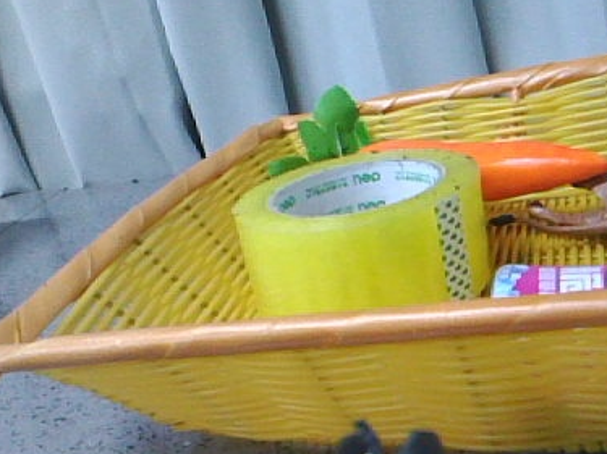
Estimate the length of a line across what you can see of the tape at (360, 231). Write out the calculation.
Real span ≈ 10.5 cm
Edges: (241, 245), (486, 218)
Span in the image = √((486 − 241)² + (245 − 218)²) = 246 px
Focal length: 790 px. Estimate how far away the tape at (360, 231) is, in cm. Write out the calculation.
Depth = focal length × real span / span in the image = 790 × 10.5 / 246 = 33.7 cm
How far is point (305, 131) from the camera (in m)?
0.461
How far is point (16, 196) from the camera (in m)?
0.701
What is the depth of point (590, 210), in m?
0.403
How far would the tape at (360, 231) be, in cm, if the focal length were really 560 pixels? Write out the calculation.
Depth = focal length × real span / span in the image = 560 × 10.5 / 246 = 23.9 cm
